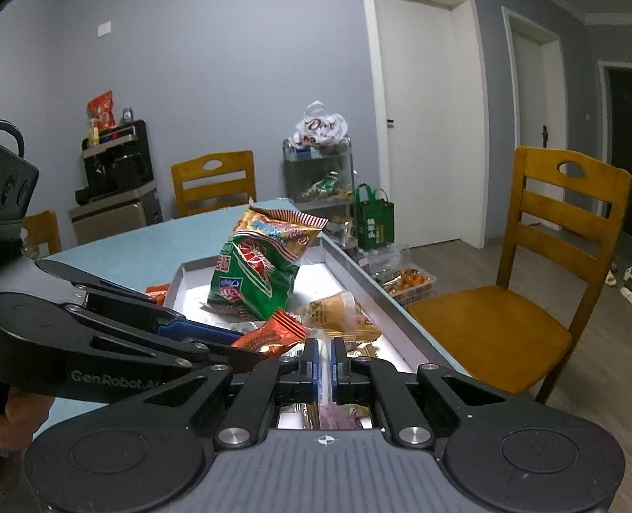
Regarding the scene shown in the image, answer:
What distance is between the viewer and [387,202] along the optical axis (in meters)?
1.776

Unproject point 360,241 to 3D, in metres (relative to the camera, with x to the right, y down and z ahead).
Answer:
(0.267, -0.090, 1.826)

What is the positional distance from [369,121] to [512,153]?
135.0 cm

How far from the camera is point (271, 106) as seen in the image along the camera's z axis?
1.582 m

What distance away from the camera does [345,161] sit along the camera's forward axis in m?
1.669

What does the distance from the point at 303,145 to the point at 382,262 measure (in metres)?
0.820

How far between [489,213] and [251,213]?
2423mm

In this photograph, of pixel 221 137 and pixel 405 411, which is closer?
pixel 405 411

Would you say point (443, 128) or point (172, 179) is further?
point (443, 128)

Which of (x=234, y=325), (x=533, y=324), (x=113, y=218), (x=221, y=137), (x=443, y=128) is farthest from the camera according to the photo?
(x=443, y=128)

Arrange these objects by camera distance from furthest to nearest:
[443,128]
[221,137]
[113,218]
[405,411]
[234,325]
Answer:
1. [443,128]
2. [221,137]
3. [113,218]
4. [234,325]
5. [405,411]

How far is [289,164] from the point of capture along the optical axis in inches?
65.65

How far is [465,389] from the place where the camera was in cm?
7.1

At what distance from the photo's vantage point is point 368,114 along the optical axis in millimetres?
1755

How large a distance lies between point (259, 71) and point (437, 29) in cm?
142.1

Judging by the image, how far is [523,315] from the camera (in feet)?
2.457

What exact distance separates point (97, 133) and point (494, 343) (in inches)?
78.32

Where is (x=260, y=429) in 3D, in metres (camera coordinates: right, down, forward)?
(-0.012, 0.036, 0.056)

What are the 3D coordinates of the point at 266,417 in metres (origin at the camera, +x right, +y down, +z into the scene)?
(-0.012, 0.037, 0.063)

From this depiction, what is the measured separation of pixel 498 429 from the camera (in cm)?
4.8

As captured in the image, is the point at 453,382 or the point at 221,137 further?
the point at 221,137

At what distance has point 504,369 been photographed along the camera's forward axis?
0.579m

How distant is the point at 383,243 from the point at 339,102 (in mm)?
916
